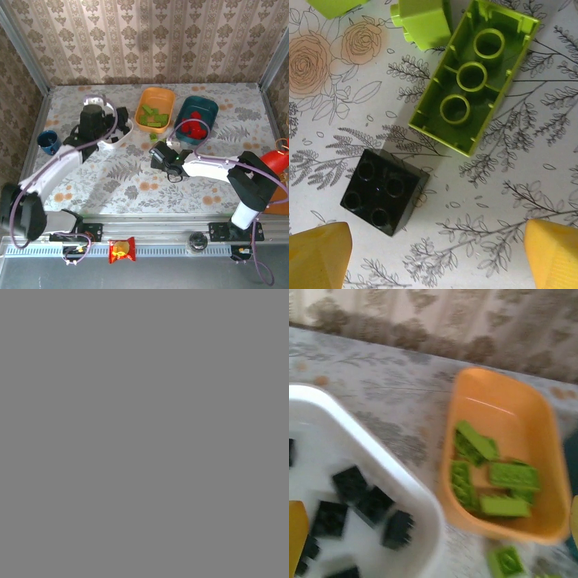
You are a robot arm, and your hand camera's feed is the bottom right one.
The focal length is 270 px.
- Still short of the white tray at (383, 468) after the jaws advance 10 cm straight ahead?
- yes
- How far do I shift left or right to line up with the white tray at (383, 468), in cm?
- That's 5.8 cm to the left.
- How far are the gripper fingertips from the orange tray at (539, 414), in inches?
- Around 14.8 in to the orange tray at (539, 414).
